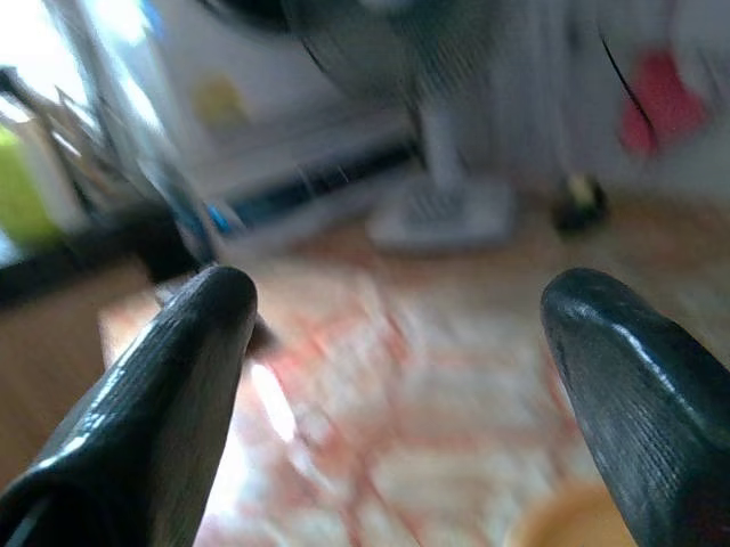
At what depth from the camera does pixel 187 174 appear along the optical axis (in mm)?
924

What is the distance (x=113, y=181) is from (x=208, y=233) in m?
0.232

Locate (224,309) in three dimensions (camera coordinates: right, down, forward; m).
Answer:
(-0.026, 0.007, 0.086)

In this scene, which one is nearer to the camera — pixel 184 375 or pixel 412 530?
pixel 184 375

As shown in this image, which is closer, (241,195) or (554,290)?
(554,290)

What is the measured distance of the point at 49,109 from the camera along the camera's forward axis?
926mm

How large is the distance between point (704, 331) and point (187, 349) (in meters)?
0.518

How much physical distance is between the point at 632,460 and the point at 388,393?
1.327ft

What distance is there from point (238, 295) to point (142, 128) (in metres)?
1.000

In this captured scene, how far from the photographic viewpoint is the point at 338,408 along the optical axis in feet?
1.502

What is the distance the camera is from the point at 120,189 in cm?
101.0

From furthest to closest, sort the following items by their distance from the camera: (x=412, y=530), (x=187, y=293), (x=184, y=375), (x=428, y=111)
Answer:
(x=428, y=111) > (x=412, y=530) > (x=187, y=293) > (x=184, y=375)

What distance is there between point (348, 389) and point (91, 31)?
2.852 ft

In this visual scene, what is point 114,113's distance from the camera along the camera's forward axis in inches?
37.70

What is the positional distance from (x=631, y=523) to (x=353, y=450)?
0.358 metres

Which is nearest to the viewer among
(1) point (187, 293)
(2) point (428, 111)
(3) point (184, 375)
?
(3) point (184, 375)

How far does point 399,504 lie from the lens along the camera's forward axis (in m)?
0.349

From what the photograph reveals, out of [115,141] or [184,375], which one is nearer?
[184,375]

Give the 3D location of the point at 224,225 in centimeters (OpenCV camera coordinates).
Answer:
(-30.0, -9.6, 97.9)

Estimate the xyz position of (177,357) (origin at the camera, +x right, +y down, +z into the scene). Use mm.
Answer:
(-28, 13, 68)

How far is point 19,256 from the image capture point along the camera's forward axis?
0.888 metres

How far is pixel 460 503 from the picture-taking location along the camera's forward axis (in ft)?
1.118

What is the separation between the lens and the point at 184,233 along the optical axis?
1.010 metres
